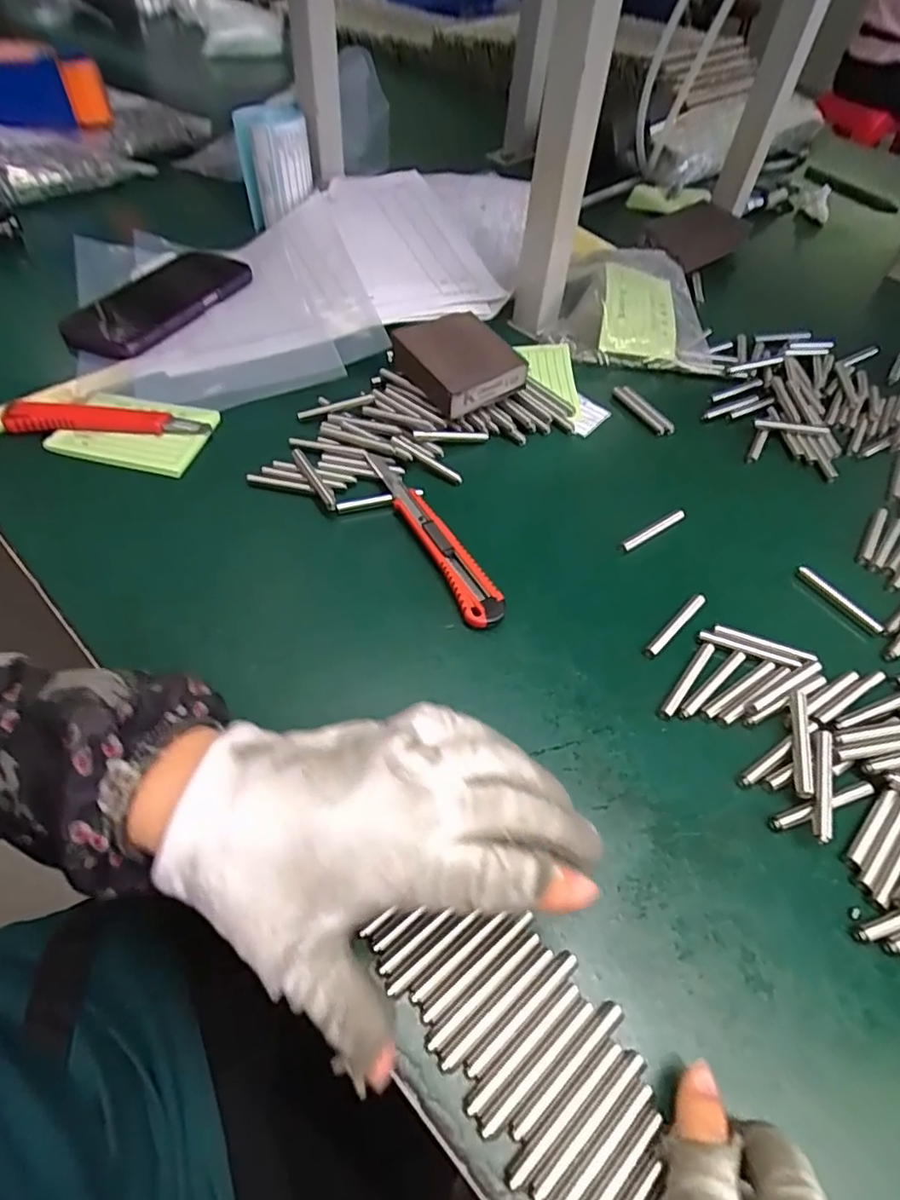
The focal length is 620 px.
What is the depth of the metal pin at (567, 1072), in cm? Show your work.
Edge pixels: (619, 1005), (512, 1138)
Actual size across the line of sight ≈ 6.4 cm
Size in pixels = √((619 − 512)² + (1138 − 1005)²) = 171 px
Depth = focal length × actual size / size in pixels = 620 × 6.4 / 171 = 23.2 cm
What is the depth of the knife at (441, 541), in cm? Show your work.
Edge pixels: (376, 456), (485, 629)
Actual size across the line of sight ≈ 13.1 cm
Size in pixels = √((485 − 376)² + (629 − 456)²) = 204 px
Depth = focal length × actual size / size in pixels = 620 × 13.1 / 204 = 39.8 cm
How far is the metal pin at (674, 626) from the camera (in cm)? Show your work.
Edge pixels: (703, 595), (646, 656)
Actual size across the line of sight ≈ 4.9 cm
Size in pixels = √((703 − 646)² + (656 − 595)²) = 83 px
Depth = focal length × actual size / size in pixels = 620 × 4.9 / 83 = 36.6 cm
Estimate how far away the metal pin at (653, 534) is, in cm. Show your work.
Edge pixels: (621, 550), (684, 512)
Actual size across the line of sight ≈ 4.9 cm
Size in pixels = √((684 − 621)² + (550 − 512)²) = 74 px
Depth = focal length × actual size / size in pixels = 620 × 4.9 / 74 = 41.1 cm
